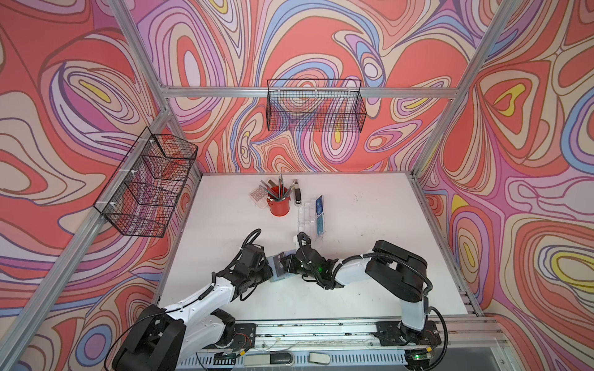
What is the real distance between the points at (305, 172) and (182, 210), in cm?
66.6
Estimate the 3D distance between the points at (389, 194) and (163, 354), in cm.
107.8
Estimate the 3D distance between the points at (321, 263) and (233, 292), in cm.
28.0
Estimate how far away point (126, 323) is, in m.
0.732
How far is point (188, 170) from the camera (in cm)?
80.5
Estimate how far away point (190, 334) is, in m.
0.522
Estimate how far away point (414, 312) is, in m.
0.581
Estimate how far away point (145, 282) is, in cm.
83.0
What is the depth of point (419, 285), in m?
0.490
